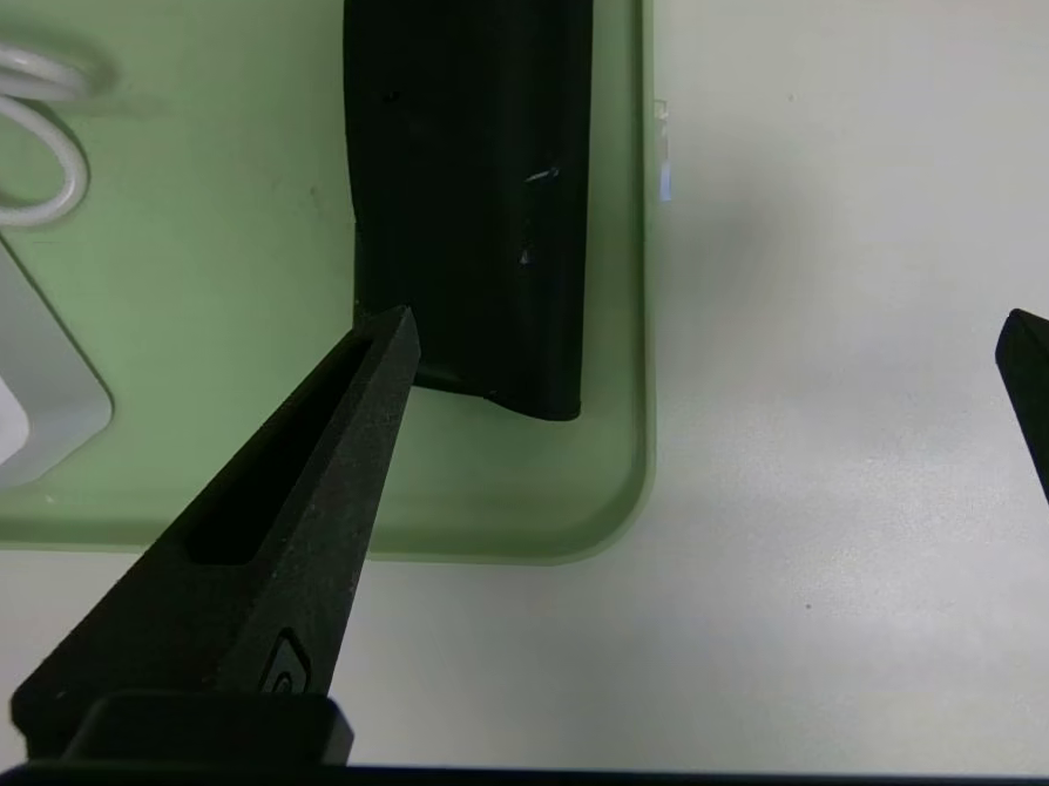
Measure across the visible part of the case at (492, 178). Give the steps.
Real span ≈ 6.4 cm
Edge pixels: (350, 176), (588, 181)
Span in the image = √((588 - 350)² + (181 - 176)²) = 238 px
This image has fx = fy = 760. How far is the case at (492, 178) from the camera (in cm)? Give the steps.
Depth = focal length · real span / span in the image = 760 · 6.4 / 238 = 20.4 cm
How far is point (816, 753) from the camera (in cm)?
24.7
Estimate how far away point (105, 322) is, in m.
0.25
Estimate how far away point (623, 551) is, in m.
0.24
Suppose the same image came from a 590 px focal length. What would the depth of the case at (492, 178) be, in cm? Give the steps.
Depth = focal length · real span / span in the image = 590 · 6.4 / 238 = 15.9 cm
